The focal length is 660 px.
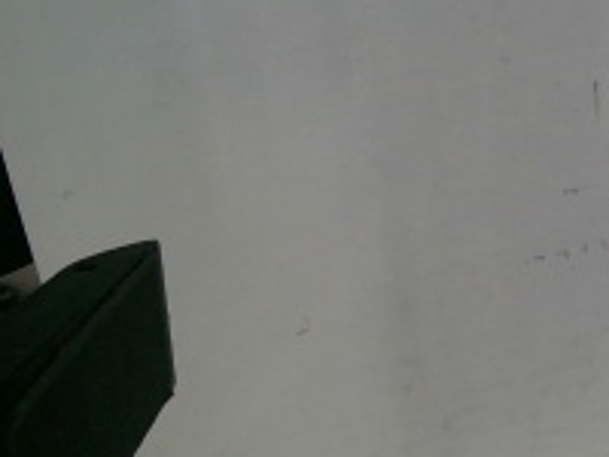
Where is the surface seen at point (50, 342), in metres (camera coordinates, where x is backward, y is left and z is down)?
(-0.073, 0.026, 0.012)

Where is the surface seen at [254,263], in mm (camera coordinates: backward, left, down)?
(-281, 20, 15)

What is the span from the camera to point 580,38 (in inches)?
10.13

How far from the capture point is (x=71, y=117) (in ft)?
0.881

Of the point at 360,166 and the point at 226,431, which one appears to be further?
the point at 226,431

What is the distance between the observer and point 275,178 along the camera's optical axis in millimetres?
273

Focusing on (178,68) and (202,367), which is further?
(202,367)

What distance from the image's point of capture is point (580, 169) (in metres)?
0.270

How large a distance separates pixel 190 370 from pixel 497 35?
19.0cm

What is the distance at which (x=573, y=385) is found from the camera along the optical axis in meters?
0.293

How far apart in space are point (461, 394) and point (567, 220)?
9.2cm

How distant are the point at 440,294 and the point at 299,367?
0.226 feet

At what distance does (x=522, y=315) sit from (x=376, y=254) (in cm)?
7.2

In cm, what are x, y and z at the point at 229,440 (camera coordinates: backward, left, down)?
(-30.0, 3.2, 9.4)

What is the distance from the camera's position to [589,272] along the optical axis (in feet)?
0.922

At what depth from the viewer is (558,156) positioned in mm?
269

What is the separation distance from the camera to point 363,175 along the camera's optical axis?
10.71 inches

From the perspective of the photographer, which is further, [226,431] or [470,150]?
[226,431]

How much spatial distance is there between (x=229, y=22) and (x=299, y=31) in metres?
0.027

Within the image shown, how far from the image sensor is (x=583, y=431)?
0.980 feet

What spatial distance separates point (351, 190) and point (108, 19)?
0.368 feet
